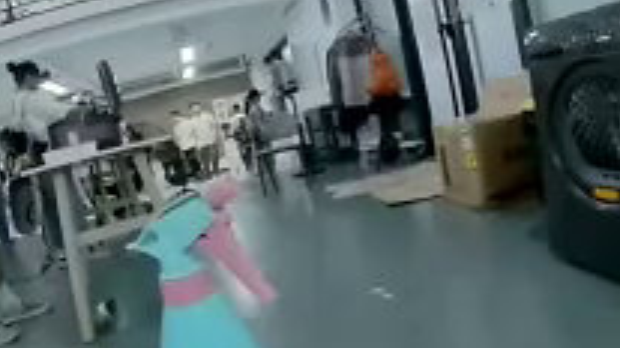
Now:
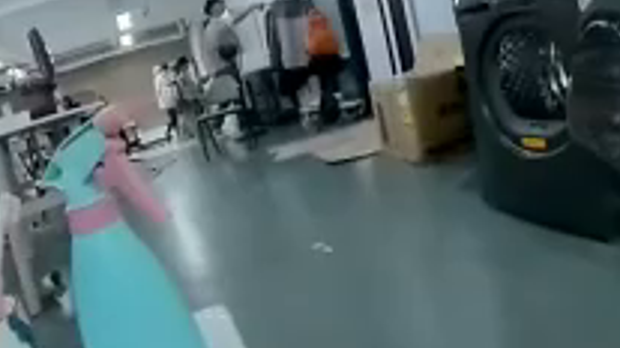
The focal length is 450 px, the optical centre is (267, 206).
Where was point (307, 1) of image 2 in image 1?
[369, 40]
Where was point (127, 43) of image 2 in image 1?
[189, 75]
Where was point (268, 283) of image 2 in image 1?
[325, 327]
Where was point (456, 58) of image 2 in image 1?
[524, 102]
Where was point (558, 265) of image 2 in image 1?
out of view
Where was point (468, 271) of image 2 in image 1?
[534, 326]
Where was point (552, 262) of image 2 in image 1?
out of view
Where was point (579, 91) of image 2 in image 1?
out of view
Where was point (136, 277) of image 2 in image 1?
out of view
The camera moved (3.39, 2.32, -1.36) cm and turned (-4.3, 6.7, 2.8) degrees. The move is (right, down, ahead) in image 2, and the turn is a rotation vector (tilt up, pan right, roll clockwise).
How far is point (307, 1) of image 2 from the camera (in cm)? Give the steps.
In image 1: (369, 40)
Lens distortion: too large to triangulate
Estimated depth: about 422.8 cm
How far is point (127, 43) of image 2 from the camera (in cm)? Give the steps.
In image 1: (189, 75)
Lens distortion: too large to triangulate
Estimated depth: about 704.6 cm
